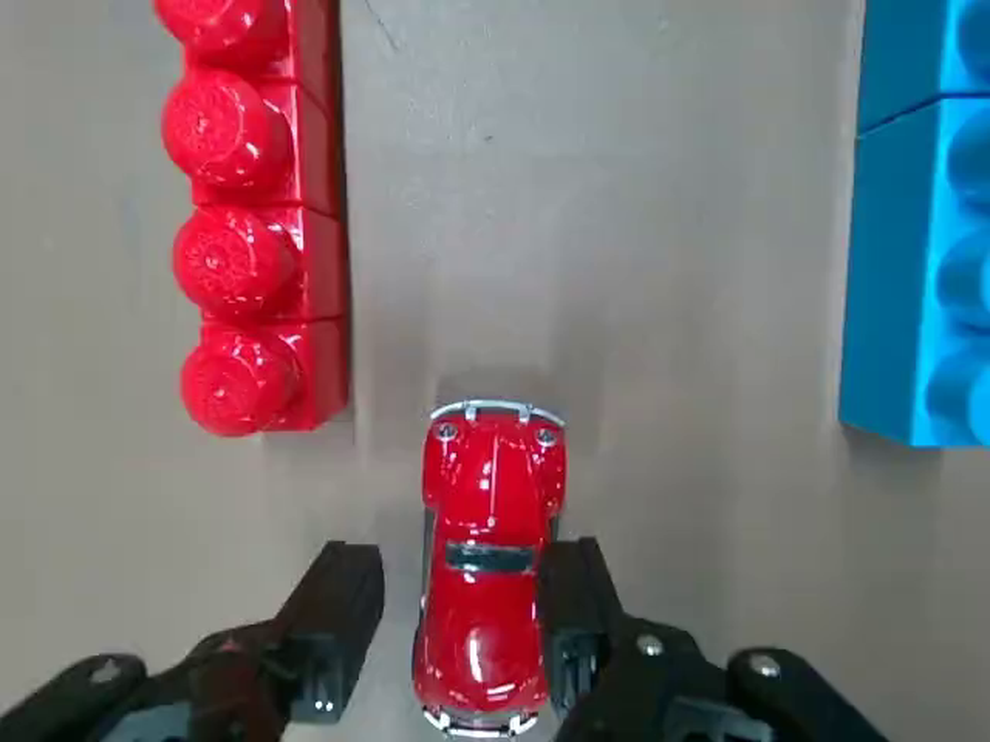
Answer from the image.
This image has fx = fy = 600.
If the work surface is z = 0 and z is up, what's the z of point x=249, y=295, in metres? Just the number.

0.052

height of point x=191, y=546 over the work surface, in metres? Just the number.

0.000

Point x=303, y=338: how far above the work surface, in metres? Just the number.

0.037

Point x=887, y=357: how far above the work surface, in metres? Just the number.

0.023

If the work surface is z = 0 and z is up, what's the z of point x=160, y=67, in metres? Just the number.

0.000

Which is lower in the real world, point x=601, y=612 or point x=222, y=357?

point x=222, y=357

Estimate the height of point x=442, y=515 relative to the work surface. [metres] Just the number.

0.030

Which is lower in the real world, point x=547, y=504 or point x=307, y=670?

point x=547, y=504

